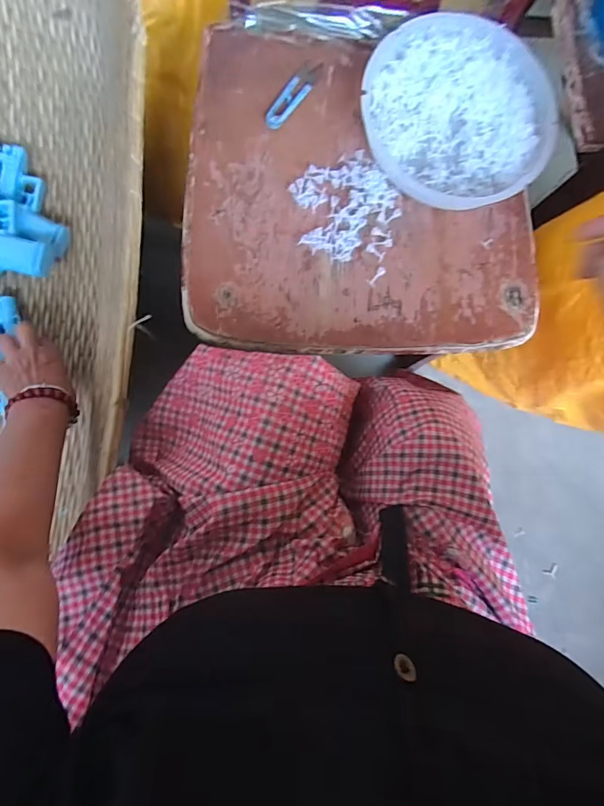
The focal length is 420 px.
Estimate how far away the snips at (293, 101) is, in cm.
49.7
